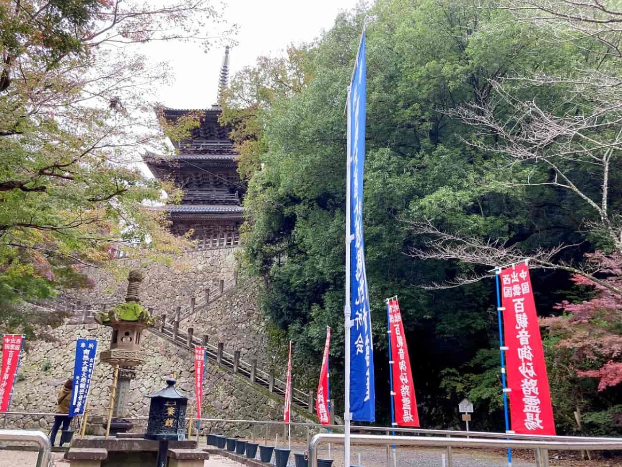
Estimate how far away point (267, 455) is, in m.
8.812
